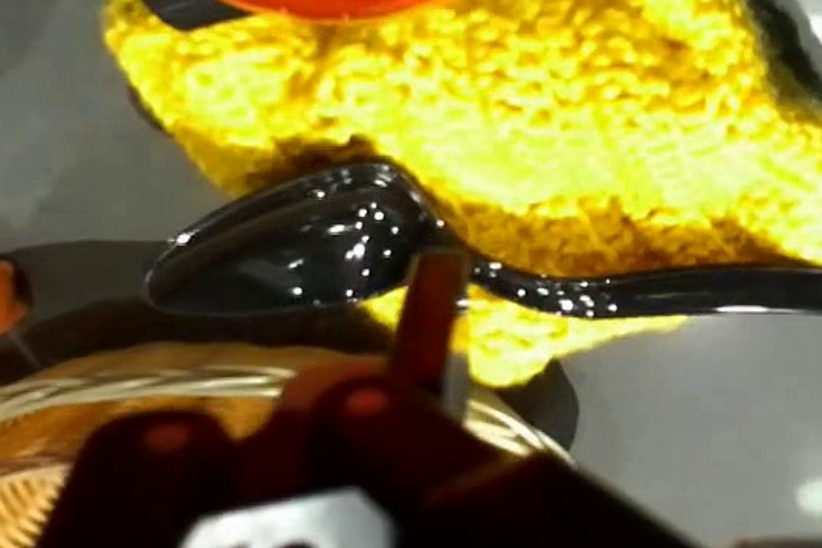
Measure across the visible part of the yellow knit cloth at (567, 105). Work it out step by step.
Actual span ≈ 16.3 cm
Edge pixels: (162, 124), (806, 95)
Span in pixels = √((806 − 162)² + (124 − 95)²) = 645 px
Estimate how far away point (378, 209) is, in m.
0.293
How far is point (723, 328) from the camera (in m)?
0.387
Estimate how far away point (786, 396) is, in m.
0.413
